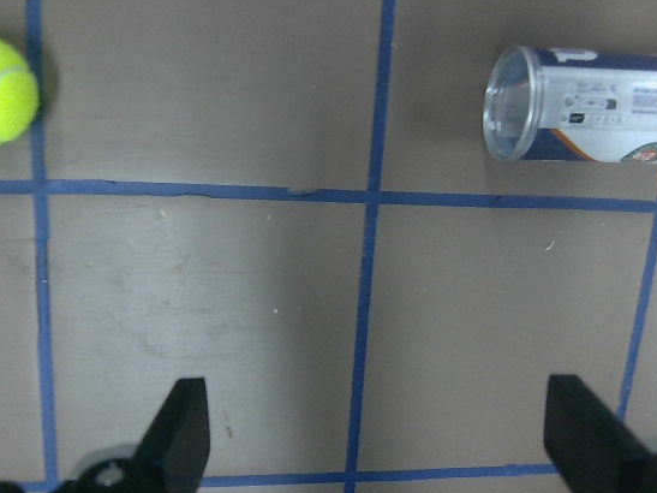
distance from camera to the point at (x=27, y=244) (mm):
411
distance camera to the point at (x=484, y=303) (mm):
462
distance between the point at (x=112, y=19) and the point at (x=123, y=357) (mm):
247
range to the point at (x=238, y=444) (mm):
465
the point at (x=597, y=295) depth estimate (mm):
472
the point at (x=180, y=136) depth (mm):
406
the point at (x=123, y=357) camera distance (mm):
438
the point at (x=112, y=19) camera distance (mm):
385
